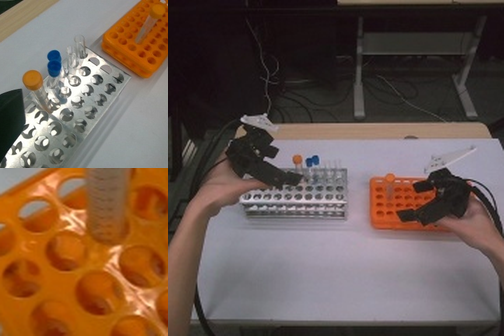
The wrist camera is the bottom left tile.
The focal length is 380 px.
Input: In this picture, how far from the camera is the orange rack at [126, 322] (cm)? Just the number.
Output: 16.3
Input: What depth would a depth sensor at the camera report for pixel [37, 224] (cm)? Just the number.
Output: 18.2
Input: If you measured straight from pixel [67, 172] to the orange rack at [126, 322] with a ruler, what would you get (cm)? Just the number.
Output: 7.6
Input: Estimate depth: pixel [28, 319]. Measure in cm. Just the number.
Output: 15.8
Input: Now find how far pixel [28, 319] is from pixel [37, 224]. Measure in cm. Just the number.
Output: 4.7
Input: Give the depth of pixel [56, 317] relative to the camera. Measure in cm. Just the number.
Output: 16.4
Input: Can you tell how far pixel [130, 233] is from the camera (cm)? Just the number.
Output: 17.8
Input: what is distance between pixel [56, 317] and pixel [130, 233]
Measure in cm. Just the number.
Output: 4.9
